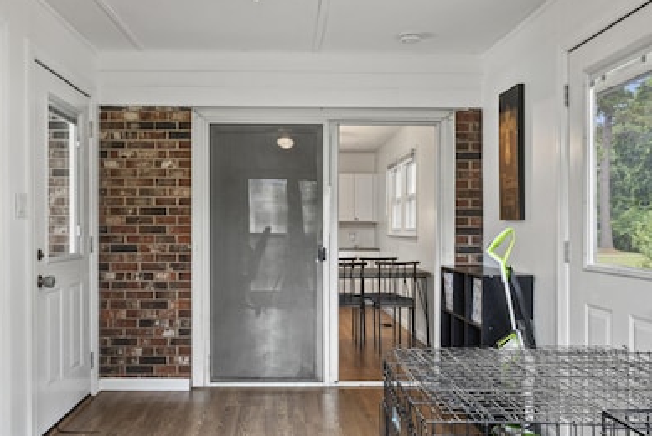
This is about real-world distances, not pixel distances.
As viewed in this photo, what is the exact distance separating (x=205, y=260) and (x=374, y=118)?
1606 millimetres

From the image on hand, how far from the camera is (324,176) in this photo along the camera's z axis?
4347 mm

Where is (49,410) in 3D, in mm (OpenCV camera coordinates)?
(-1561, 1084, 3231)

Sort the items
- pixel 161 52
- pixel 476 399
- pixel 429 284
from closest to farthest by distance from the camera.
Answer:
pixel 476 399 → pixel 161 52 → pixel 429 284

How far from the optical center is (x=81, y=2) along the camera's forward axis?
10.4ft

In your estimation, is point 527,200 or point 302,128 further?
point 302,128

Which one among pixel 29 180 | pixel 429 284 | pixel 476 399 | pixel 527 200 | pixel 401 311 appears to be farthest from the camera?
pixel 401 311

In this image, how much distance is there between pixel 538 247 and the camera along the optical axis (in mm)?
3316

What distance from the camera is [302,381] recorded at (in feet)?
14.1

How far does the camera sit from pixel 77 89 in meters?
3.71

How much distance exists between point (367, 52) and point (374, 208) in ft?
13.5

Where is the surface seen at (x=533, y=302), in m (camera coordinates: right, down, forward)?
(1.16, 0.48, 3.34)

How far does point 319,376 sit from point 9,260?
7.80 ft

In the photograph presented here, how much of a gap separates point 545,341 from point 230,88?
2622 mm

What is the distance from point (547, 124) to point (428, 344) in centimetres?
251

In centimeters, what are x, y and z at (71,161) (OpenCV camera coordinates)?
(-161, -35, 368)

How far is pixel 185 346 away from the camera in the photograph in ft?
13.6

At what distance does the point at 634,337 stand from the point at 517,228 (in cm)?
127

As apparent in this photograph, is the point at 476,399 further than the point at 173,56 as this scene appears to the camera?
No

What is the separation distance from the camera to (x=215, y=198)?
4288 mm

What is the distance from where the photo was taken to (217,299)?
14.0ft

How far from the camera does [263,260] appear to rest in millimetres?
4301

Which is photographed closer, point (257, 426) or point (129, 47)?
point (257, 426)
